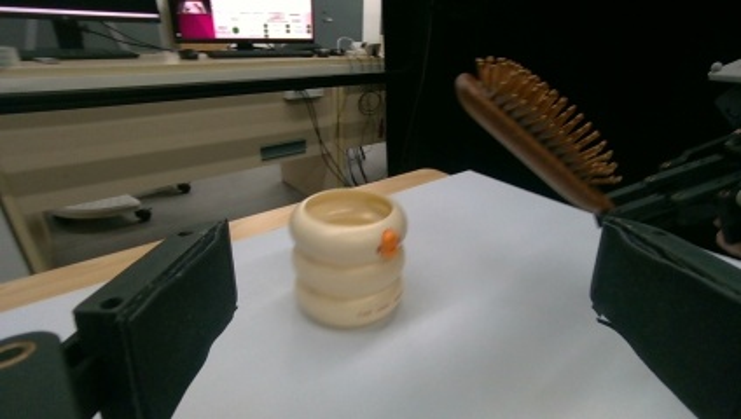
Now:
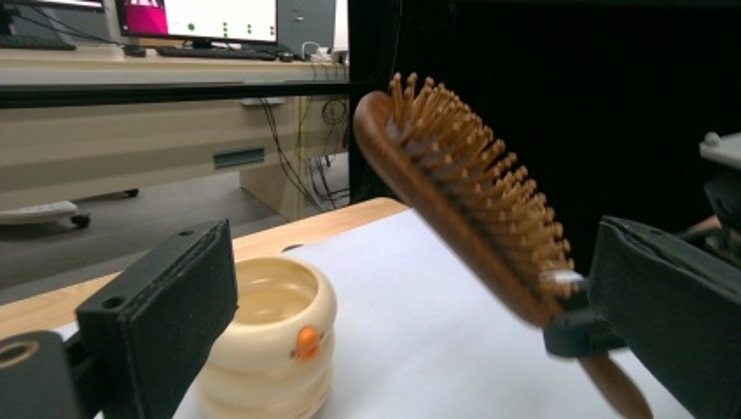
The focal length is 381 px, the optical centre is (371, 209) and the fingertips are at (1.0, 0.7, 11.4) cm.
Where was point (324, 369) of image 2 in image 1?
[398, 275]
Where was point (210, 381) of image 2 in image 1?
[306, 273]
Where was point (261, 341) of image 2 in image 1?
[353, 237]
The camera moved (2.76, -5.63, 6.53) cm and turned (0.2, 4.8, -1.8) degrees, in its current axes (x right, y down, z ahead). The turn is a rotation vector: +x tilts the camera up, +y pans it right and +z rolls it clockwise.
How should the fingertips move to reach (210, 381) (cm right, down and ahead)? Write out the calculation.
Same point in image 1: (306, 273)
Lens distortion: small
With the camera's turn undone = (306, 273) rotated by (-0.2, -4.8, 1.8) degrees = (270, 273)
Parallax in y = 273 − 381 = -108 px
Pixels from centre = 273 − 209 = 64 px
Depth = (focal length × move down − pixels from centre × move ahead) / parallax = (381 × (-5.63) − 64 × 6.53) / (-108) = (-2145.03 − 417.92) / (-108) = -2562.95 / (-108) = 23.7 cm
Right of the camera ≈ -10.2 cm
Down from the camera ≈ 10.9 cm
Offset = (right, down, depth) − fingertips = (-10.2, 10.9, 23.7) − (1.0, 0.7, 11.4) = (-11.2, 10.2, 12.3) cm
Would the fingertips close on that exact spot? no
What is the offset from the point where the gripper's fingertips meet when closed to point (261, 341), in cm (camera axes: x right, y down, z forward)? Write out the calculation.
Same point in image 1: (353, 237)
Lens distortion: small
With the camera's turn undone = (353, 237) rotated by (-0.2, -4.8, 1.8) degrees = (320, 237)
Parallax in y = 237 − 341 = -104 px
Pixels from centre = 237 − 209 = 28 px
Depth = (focal length × move down − pixels from centre × move ahead) / parallax = (381 × (-5.63) − 28 × 6.53) / (-104) = (-2145.03 − 182.84) / (-104) = -2327.87 / (-104) = 22.4 cm
Right of the camera = (x − centre x) × depth / focal length = (261 − 371) × 22.4 / 381 = -6.5 cm
Down from the camera = (y − centre y) × depth / focal length = (341 − 209) × 22.4 / 381 = 7.8 cm
Offset = (right, down, depth) − fingertips = (-6.5, 7.8, 22.4) − (1.0, 0.7, 11.4) = (-7.5, 7.1, 11.0) cm
Would the fingertips close on that exact spot? no
